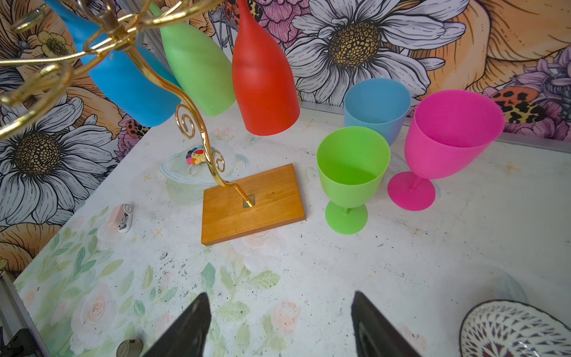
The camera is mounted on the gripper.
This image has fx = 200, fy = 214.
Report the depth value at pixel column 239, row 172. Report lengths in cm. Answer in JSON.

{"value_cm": 48.4}

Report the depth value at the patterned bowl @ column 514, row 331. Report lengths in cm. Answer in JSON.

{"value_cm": 23.6}

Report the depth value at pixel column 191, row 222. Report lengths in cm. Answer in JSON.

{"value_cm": 44.4}

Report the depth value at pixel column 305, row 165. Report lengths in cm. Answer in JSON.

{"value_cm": 45.2}

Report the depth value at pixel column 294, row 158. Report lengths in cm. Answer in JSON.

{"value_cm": 46.8}

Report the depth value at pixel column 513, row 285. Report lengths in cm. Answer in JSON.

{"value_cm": 27.5}

